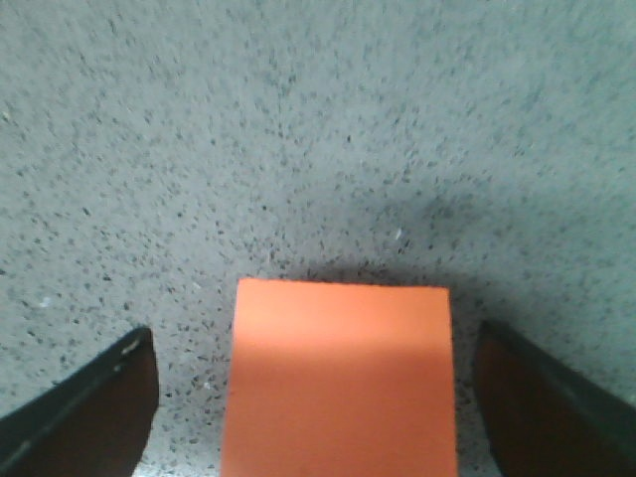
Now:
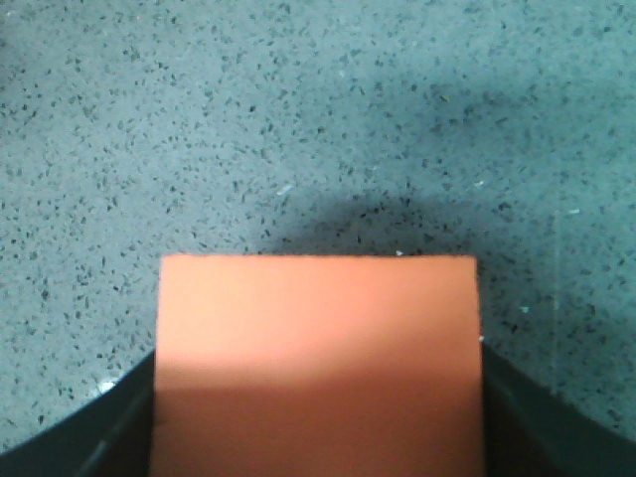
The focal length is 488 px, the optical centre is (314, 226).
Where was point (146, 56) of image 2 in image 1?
out of view
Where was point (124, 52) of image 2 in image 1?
out of view
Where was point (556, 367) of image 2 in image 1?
out of view
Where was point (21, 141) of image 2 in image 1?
out of view
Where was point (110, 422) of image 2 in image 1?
on the gripper
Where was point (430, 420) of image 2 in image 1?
on the gripper
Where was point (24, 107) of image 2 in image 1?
out of view
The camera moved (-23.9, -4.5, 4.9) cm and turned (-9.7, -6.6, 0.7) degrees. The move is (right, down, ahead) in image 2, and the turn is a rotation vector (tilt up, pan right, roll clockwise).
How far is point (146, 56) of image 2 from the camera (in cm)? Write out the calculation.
Same point in image 1: out of view, so can't triangulate
Depth: about 18.7 cm
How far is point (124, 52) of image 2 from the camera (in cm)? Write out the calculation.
Same point in image 1: out of view, so can't triangulate
Depth: about 18.7 cm
